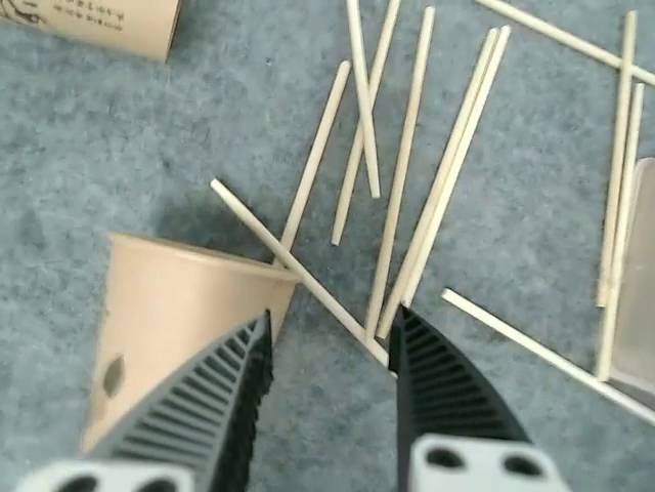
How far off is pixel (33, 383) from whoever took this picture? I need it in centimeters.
22.3

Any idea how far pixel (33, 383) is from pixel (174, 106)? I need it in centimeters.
15.0

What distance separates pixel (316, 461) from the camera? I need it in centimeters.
21.5

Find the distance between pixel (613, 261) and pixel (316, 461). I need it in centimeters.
16.9

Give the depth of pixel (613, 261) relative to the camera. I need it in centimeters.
22.5

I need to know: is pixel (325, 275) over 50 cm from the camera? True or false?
false

